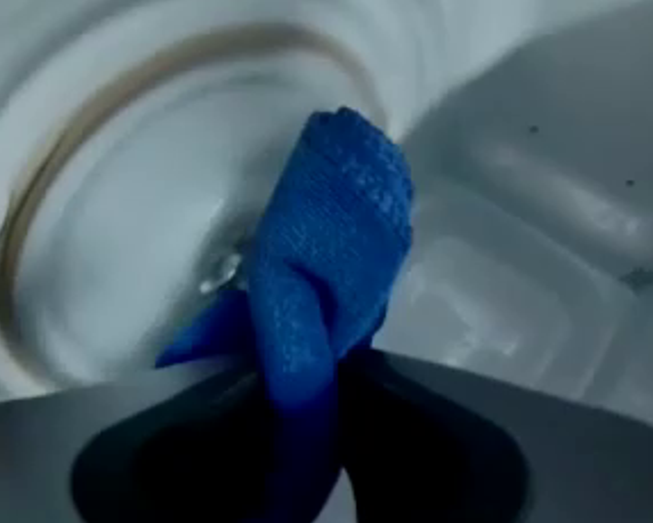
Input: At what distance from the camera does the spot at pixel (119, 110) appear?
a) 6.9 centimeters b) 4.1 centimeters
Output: a
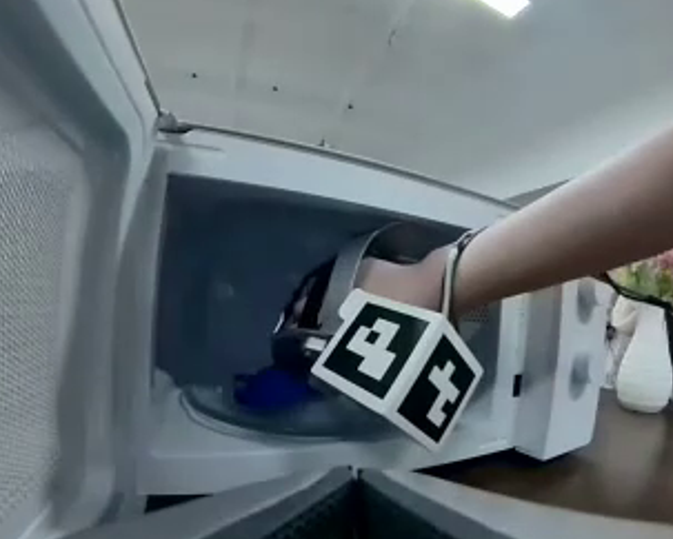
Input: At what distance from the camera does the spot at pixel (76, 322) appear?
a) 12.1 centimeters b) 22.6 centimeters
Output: a
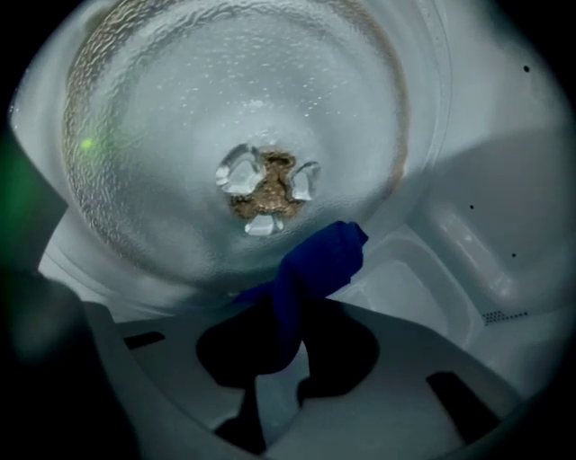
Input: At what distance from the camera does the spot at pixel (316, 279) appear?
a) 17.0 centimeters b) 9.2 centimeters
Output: b
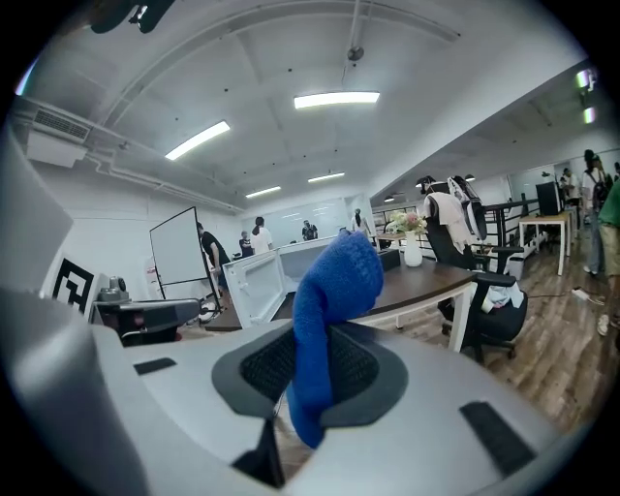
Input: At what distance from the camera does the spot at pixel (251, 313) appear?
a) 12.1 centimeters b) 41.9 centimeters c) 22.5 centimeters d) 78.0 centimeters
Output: b
